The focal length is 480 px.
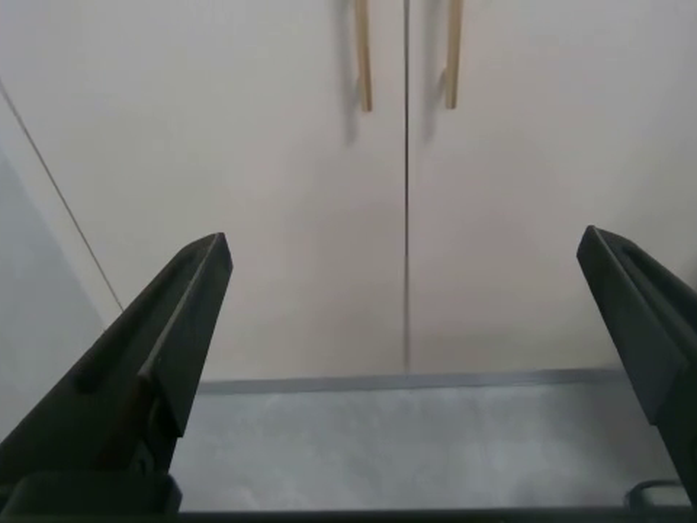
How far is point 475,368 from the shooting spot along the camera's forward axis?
2.554 ft

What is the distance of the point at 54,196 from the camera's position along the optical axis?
1.802 feet

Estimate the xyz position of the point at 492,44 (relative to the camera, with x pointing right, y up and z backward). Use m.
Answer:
(0.137, 0.205, -0.438)

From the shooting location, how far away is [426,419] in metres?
0.842

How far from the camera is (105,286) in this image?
2.105 feet

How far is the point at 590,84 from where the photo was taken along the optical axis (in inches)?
18.12

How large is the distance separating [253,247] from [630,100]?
458 mm

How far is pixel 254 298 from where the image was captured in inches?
26.12

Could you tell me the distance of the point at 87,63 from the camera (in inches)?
17.88

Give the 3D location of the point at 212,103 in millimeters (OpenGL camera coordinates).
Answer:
(-135, 158, -480)

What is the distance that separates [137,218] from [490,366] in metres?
0.575

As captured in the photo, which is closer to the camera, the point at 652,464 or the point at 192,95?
the point at 192,95

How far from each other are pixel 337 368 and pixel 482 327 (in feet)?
0.797

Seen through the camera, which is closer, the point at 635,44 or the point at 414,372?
the point at 635,44

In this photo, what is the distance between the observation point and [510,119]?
487 mm

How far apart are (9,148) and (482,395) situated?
31.36 inches

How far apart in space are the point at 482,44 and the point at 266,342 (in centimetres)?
50.3

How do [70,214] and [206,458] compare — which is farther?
[206,458]

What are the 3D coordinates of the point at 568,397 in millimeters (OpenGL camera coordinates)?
(409, -252, -849)

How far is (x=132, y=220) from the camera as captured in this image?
573mm

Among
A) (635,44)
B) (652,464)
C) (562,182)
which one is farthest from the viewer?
(652,464)

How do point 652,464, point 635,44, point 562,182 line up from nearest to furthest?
1. point 635,44
2. point 562,182
3. point 652,464

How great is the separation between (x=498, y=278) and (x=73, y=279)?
0.562 metres
